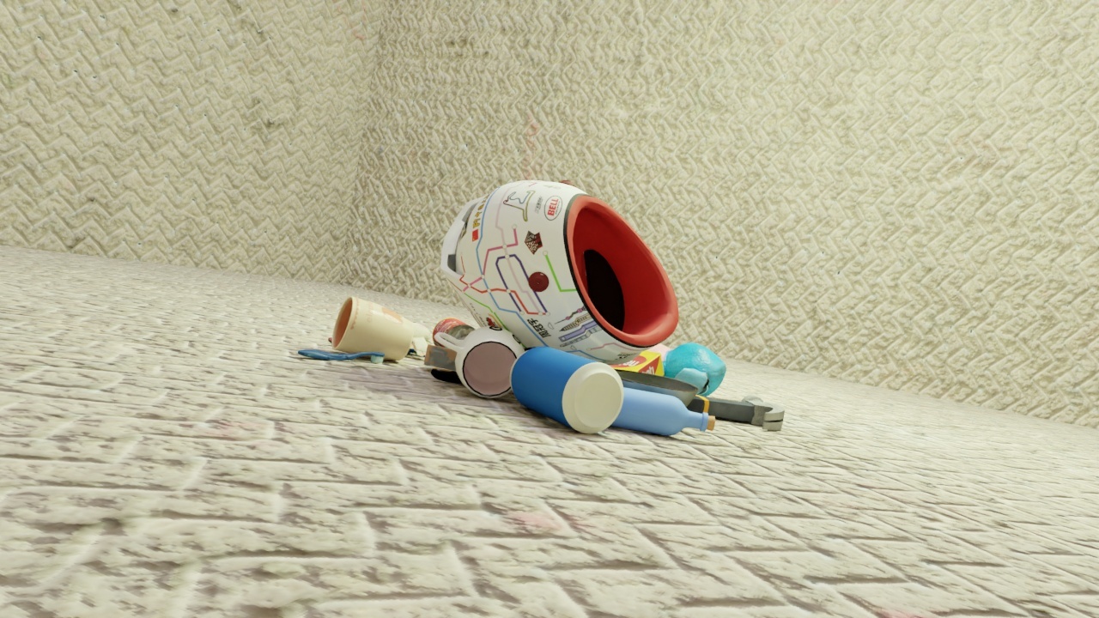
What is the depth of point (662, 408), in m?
0.908
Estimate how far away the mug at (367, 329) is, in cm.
119.7
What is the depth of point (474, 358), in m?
0.964
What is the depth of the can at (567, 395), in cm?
90.8
